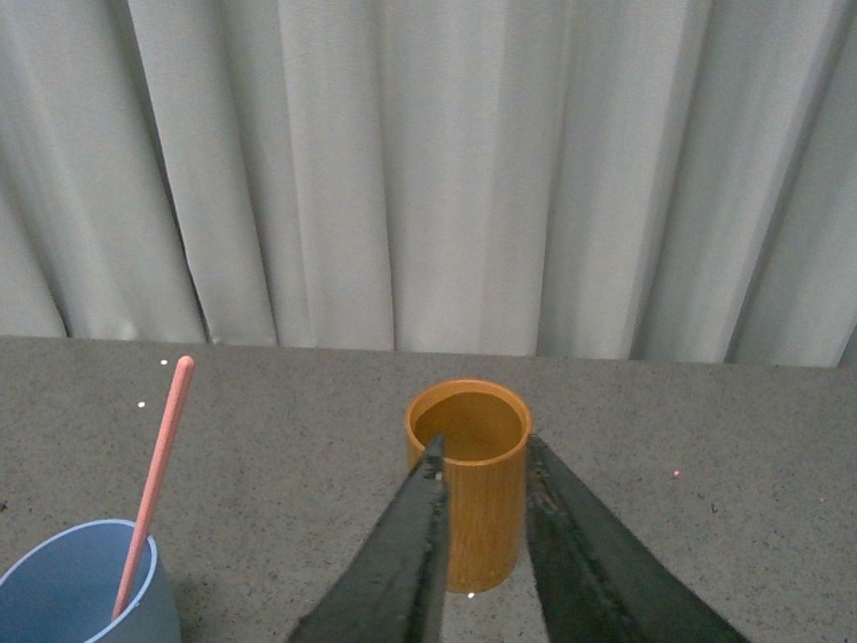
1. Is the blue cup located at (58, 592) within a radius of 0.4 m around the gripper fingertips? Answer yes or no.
yes
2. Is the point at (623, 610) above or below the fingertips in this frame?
below
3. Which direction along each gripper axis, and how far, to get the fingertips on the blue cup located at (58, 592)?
0.215 m to the left, 0.206 m down, 0.105 m forward
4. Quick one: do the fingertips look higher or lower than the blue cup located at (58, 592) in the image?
higher
